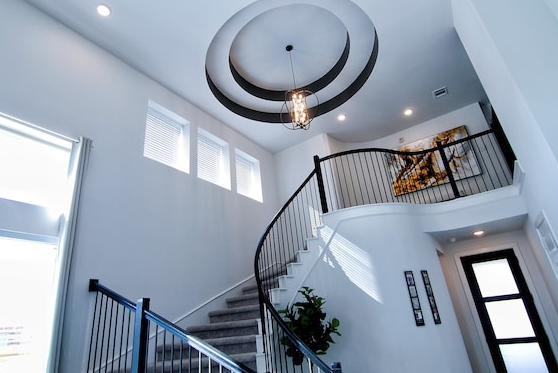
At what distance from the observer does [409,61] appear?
5187 mm

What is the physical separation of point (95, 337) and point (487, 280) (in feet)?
19.8

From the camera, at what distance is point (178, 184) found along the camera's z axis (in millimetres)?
4825

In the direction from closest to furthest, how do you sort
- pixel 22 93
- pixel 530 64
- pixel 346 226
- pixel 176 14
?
1. pixel 530 64
2. pixel 22 93
3. pixel 176 14
4. pixel 346 226

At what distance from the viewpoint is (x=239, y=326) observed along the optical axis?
3920 mm

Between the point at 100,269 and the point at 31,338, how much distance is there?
2.71 feet

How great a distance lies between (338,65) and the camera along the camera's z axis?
5.65m

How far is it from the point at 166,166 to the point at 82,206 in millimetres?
1506

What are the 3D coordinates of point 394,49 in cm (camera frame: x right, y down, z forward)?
(187, -223, 491)

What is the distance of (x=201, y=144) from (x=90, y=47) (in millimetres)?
2262

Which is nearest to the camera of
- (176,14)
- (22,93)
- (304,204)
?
(22,93)

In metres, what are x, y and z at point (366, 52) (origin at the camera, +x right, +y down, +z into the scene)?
(1.52, -2.34, 5.28)

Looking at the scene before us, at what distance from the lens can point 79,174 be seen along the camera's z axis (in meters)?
3.41

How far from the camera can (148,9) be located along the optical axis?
3.87m

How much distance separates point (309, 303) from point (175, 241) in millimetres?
2107

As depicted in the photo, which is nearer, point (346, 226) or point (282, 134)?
point (346, 226)

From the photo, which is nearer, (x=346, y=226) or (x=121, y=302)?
(x=121, y=302)

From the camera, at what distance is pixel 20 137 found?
3.25 meters

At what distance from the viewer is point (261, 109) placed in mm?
6365

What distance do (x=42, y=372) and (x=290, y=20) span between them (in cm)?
532

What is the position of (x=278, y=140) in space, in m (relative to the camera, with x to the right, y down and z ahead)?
(-0.02, -1.10, 7.19)

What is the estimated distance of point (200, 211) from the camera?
5.04 meters

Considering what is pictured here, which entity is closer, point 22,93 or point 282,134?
point 22,93
